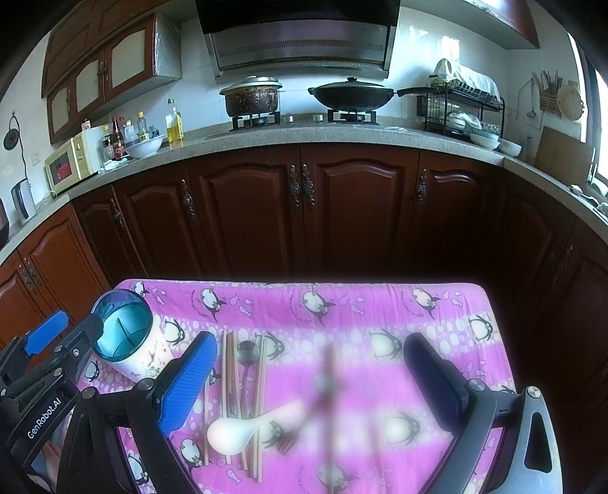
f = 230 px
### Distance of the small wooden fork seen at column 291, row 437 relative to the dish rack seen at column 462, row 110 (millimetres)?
1486

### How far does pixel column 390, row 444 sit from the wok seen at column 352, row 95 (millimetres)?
972

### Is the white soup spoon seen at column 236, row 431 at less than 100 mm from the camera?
No.

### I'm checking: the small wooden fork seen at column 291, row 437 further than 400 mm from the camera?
No.

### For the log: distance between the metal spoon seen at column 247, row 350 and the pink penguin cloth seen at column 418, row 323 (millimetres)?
283

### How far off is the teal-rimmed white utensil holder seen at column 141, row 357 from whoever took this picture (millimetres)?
246

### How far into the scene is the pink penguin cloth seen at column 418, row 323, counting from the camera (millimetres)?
356

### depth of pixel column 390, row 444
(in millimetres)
229

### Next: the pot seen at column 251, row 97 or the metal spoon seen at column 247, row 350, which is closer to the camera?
metal spoon

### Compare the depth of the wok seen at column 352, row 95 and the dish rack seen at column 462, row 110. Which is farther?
dish rack

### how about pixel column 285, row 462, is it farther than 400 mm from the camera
No.

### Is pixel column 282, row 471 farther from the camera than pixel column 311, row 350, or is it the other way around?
pixel column 311, row 350

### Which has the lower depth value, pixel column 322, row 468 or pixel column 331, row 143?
pixel column 322, row 468

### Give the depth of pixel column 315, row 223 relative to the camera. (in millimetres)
817

